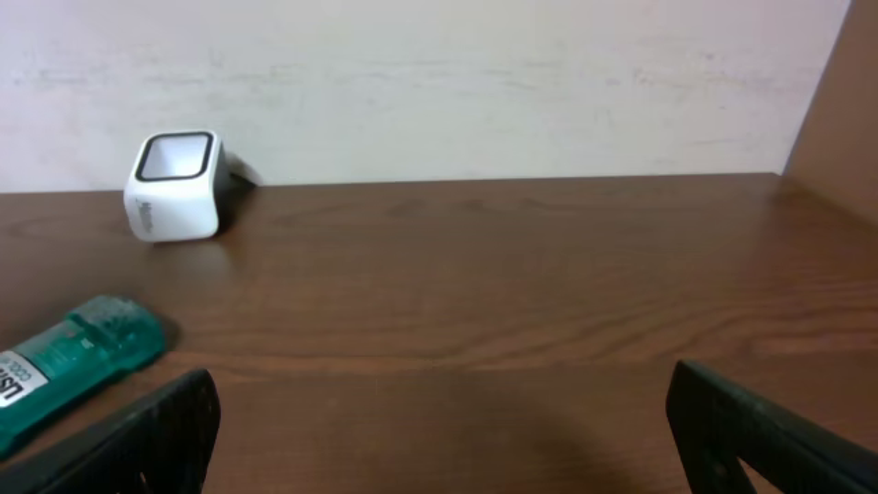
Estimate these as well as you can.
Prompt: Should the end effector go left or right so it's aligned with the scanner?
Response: left

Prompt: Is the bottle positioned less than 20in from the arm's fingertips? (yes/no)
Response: yes

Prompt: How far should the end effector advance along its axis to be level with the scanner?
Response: 14.1in

